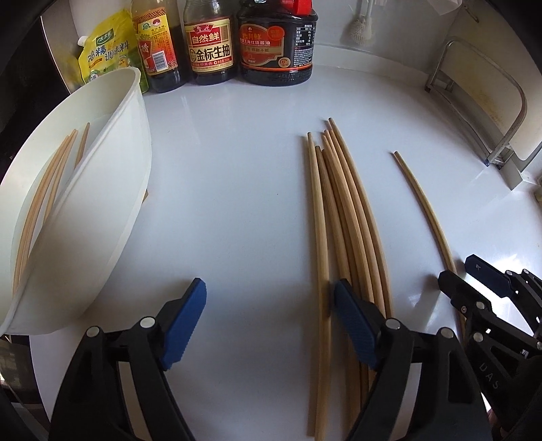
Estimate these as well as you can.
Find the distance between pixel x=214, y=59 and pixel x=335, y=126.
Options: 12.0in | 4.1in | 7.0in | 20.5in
7.0in

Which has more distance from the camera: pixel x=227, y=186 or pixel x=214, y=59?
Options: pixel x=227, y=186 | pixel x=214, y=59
pixel x=214, y=59

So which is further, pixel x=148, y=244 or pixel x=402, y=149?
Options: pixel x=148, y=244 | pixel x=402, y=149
pixel x=402, y=149

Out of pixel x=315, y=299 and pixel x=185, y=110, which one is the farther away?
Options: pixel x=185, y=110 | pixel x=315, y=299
pixel x=185, y=110

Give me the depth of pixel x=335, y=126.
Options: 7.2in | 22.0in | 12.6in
7.2in

